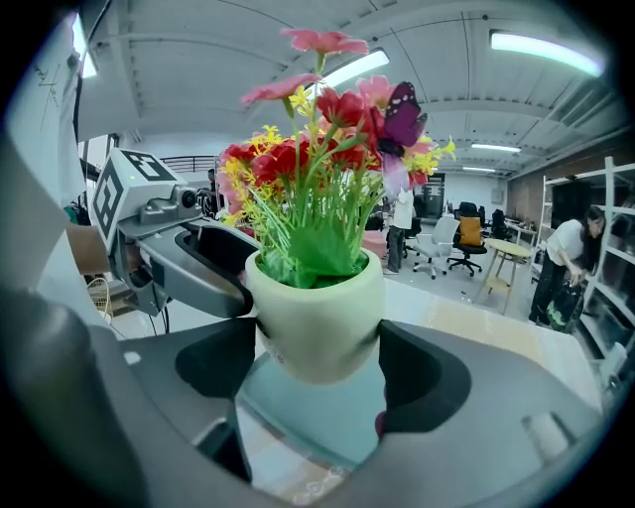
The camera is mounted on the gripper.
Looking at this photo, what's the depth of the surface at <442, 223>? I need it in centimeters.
around 201 centimeters
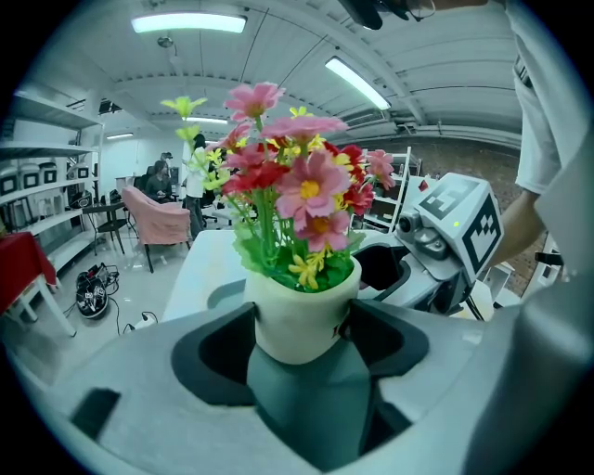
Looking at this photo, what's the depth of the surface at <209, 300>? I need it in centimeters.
around 15 centimeters
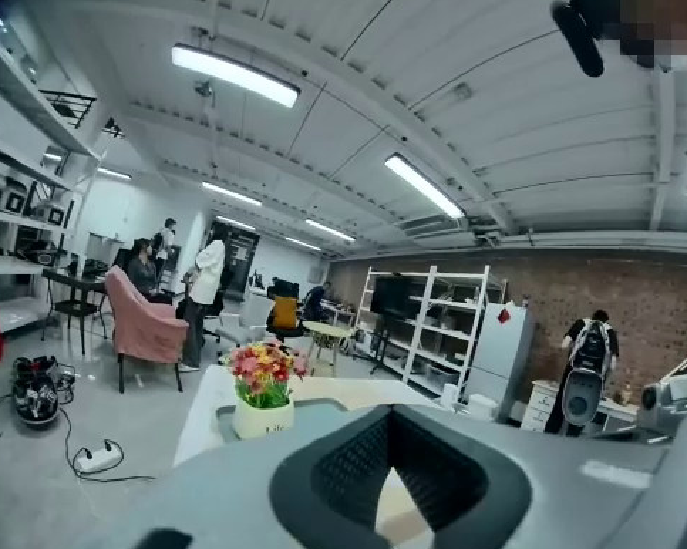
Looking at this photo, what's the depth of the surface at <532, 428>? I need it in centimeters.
around 136 centimeters
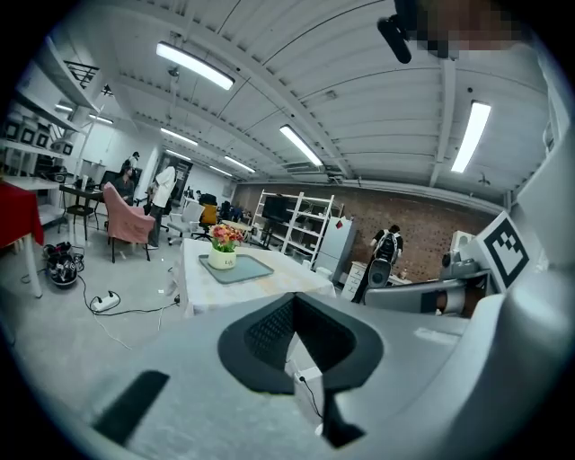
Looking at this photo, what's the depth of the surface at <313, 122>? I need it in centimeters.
around 195 centimeters
